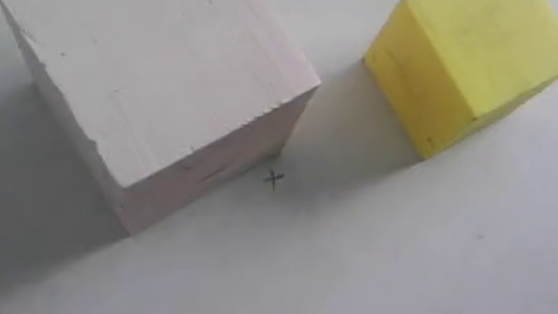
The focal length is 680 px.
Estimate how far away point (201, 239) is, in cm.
30.2
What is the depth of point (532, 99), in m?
0.357
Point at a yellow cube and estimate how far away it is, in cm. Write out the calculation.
Location: (473, 43)
Edge pixels: (387, 95), (547, 1)
Span in pixels = √((547 - 387)² + (95 - 1)²) = 186 px
True span ≈ 8.0 cm
Distance from the camera = focal length × true span / span in pixels = 680 × 8.0 / 186 = 29.2 cm
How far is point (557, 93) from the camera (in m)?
0.362
